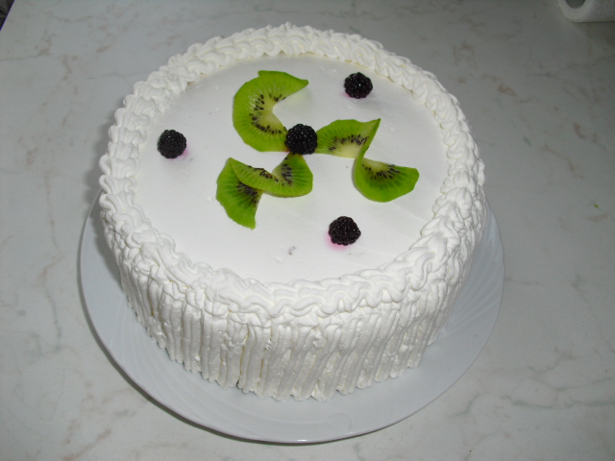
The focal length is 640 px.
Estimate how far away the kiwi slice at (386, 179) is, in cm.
39.4
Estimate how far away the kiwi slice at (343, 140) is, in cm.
41.3
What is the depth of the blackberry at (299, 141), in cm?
40.3
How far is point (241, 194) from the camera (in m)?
0.38
